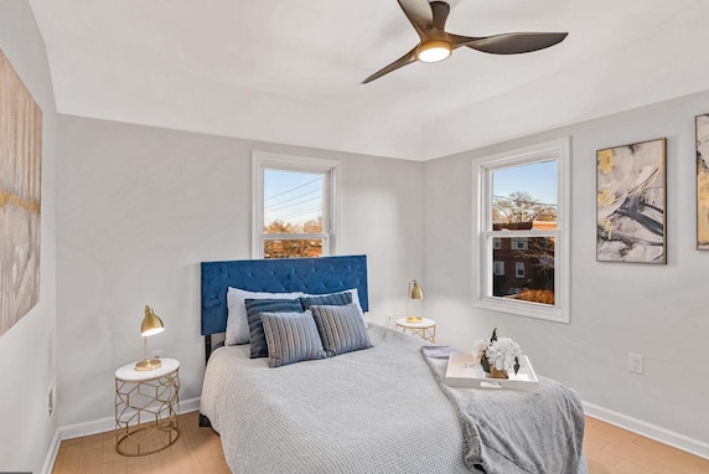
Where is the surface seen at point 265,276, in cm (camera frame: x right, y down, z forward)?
(-76, 33, 341)

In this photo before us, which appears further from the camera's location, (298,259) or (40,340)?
(298,259)

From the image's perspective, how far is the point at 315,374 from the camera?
2428mm

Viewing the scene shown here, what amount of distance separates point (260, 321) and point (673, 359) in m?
2.76

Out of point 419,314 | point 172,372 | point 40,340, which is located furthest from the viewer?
point 419,314

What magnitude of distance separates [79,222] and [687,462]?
4.21 meters

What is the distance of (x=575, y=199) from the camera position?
3.18m

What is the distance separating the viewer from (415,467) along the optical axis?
1.60 metres

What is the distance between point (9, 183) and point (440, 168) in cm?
369

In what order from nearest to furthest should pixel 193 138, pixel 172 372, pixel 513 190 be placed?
pixel 172 372 < pixel 193 138 < pixel 513 190

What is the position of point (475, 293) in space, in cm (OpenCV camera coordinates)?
(118, 55, 397)

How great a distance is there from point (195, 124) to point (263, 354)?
6.08ft

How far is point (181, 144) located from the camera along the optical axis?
123 inches

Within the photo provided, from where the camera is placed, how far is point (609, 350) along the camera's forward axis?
3000mm

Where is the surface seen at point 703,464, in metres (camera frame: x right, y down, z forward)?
(2.08, 1.36, 2.47)

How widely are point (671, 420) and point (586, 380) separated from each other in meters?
0.54

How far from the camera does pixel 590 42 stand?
2579mm

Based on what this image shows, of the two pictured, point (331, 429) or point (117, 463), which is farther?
point (117, 463)

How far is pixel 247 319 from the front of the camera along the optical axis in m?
3.02

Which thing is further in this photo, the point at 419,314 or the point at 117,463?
the point at 419,314

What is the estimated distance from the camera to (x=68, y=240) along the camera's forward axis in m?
2.72

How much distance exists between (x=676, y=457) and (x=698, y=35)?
255 cm

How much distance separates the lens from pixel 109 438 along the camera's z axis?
274 cm
